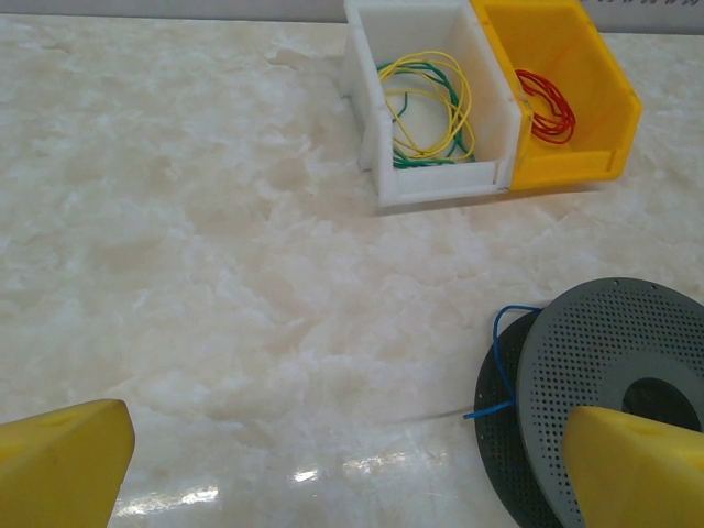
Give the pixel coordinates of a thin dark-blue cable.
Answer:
(497,358)

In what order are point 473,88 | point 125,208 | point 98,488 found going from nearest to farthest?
point 98,488, point 125,208, point 473,88

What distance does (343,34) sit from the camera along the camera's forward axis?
470mm

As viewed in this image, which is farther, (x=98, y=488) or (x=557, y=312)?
(x=557, y=312)

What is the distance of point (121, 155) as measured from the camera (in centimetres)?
37.2

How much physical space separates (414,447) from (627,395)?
0.15 meters

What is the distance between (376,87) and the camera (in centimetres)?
34.0

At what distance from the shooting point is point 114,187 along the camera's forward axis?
14.15 inches

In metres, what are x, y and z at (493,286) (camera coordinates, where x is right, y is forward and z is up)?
(0.128, 0.373, -0.016)

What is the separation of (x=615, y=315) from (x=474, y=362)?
105 millimetres

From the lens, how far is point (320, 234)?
36.9 cm

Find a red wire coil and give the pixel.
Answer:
(547, 107)

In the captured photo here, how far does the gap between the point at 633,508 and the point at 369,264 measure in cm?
29.6

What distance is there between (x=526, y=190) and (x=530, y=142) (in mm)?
59

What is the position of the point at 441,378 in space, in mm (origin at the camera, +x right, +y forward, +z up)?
(75, 335, -86)

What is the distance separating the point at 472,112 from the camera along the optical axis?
40.3 centimetres

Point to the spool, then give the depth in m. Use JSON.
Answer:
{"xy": [616, 363], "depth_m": 0.286}

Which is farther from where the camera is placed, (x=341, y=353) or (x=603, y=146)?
(x=603, y=146)

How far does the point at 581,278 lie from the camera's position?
389mm

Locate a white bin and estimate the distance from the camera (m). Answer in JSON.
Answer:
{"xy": [374, 132], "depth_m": 0.345}

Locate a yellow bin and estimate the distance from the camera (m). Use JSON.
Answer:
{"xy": [572, 165], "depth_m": 0.388}

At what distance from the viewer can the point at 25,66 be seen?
0.39 metres
